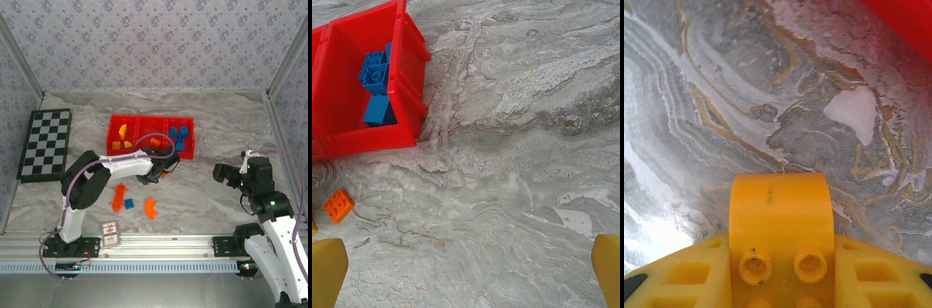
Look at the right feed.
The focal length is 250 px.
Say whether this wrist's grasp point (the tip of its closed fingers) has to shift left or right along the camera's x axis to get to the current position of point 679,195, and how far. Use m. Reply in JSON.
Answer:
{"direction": "left", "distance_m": 0.037}

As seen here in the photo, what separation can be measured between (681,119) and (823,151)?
5.3 cm

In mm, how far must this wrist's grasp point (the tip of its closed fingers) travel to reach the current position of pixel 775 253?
22

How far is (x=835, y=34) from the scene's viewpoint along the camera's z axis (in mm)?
91

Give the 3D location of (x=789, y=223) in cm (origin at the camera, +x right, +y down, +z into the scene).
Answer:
(0.3, 2.0, 7.3)

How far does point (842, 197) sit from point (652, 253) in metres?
0.07

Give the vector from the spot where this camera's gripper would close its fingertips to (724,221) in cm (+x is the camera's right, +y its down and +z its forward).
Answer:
(-2.1, -1.0, 0.1)

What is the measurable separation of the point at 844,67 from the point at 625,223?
99 mm

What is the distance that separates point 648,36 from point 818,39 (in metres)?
0.06

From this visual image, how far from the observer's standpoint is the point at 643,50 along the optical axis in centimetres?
8.8

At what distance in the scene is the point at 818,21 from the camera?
90 millimetres

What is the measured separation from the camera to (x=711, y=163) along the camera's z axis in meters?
0.09

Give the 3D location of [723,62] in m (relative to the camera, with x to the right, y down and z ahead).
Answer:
(-0.020, -0.033, 0.089)

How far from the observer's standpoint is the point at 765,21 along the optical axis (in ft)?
0.29

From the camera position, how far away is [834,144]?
9.4 centimetres

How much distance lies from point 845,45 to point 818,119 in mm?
29

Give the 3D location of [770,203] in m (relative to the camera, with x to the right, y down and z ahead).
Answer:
(-0.002, 0.015, 0.075)

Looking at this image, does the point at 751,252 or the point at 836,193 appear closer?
the point at 751,252

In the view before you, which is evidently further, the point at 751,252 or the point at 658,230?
the point at 658,230

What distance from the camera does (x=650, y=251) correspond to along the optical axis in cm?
9.3

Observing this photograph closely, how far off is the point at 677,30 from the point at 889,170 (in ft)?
0.30

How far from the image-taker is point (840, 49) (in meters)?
0.09

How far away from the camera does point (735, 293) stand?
0.06 meters
